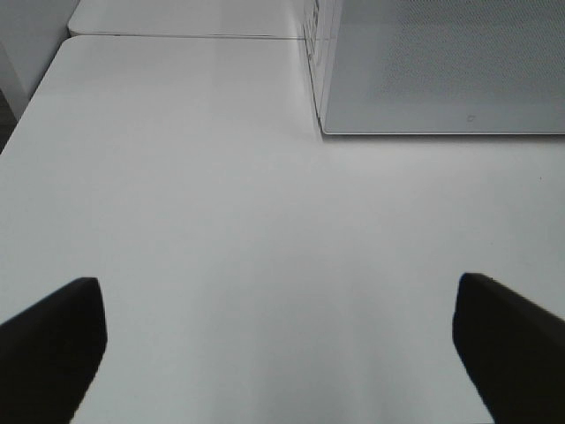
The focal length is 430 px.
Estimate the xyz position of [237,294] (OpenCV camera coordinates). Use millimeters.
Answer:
(-38, 89, 379)

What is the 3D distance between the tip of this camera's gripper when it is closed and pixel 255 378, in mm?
237

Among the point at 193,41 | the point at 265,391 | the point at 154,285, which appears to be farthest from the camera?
the point at 193,41

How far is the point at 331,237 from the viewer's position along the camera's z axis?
428 mm

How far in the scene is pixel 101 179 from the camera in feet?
1.538

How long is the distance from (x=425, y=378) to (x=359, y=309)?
0.071m

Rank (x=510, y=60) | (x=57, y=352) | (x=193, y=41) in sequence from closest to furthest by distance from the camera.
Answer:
(x=57, y=352), (x=510, y=60), (x=193, y=41)

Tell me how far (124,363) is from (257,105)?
0.348 meters

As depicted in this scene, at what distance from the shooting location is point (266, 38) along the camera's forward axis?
0.680 meters

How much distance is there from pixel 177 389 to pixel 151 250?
132 millimetres

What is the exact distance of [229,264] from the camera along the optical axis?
401 millimetres

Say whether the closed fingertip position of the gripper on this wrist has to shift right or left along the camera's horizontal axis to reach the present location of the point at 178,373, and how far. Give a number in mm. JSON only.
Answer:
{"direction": "left", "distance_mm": 77}

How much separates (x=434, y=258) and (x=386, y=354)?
0.113m

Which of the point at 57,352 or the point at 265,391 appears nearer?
the point at 57,352

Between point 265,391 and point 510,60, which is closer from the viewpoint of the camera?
point 265,391

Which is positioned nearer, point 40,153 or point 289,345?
point 289,345

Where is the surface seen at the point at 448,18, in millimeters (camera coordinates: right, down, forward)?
(160, -167, 422)

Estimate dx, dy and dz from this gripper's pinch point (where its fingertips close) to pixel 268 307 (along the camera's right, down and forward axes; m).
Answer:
(-0.010, 0.066, 0.251)

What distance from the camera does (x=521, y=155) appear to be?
1.695 feet

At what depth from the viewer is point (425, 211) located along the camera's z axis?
450 millimetres

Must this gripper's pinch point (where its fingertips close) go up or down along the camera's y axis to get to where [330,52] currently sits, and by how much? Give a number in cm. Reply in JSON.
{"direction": "up", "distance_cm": 17.6}

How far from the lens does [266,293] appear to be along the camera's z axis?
381 millimetres

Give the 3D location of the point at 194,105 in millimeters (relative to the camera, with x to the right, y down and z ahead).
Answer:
(-111, -112, 563)

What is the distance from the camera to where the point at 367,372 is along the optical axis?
338 mm

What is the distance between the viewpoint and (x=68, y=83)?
0.585 m

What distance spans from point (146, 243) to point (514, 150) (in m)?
0.429

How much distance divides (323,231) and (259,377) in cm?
15.4
